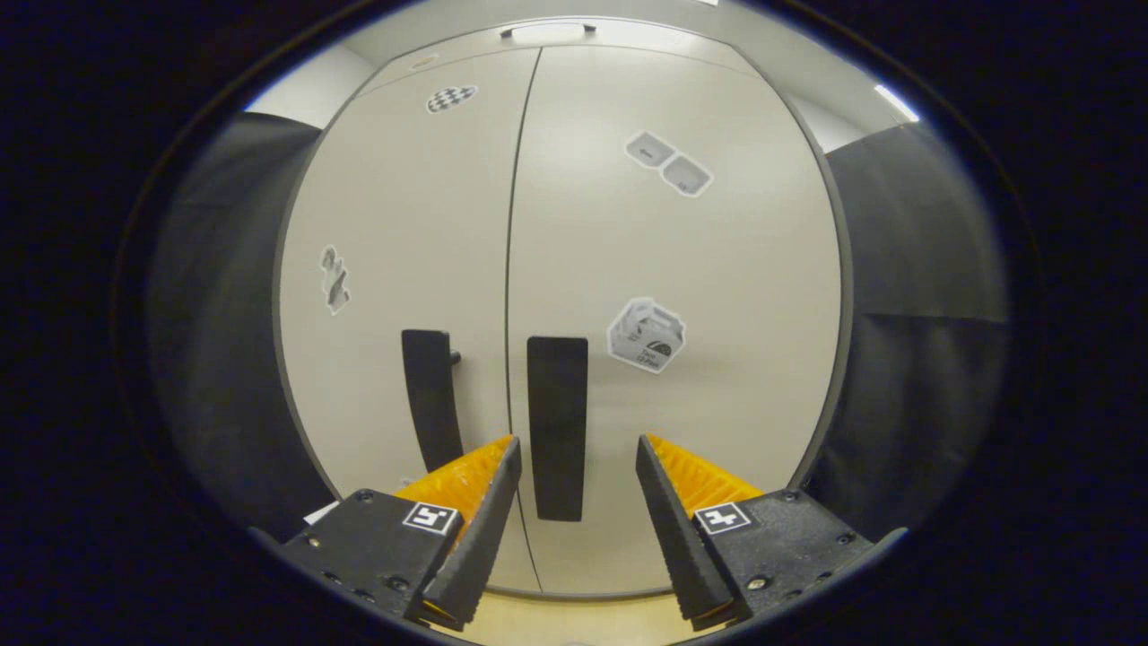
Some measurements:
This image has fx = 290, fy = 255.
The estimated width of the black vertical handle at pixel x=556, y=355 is 0.032 m.
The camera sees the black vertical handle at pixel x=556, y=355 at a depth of 0.149 m.
